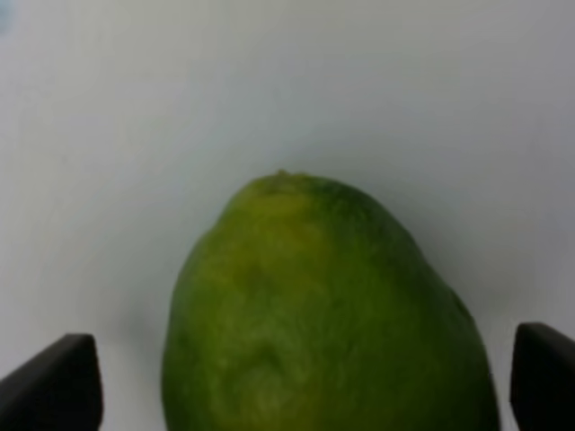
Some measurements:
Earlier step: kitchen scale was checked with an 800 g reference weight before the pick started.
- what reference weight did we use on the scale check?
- The scale was checked with an 800 g reference weight.
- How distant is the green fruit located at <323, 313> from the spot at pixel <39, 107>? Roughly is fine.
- Best guess: 3 inches.
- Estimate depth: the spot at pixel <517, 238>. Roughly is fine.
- About 6 inches.
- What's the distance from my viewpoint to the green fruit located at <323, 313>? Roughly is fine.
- Approximately 3 inches.
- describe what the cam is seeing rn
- A blurry close-up of a rounded green fruit-like object on a pale surface, with dark gripper fingertips at the lower left and right edges.
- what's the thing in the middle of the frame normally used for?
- Most likely eating, it looks like a fruit
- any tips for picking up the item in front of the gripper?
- Close the fingers slowly and grip it gently around its sides so it doesn't get bruised or slip out.
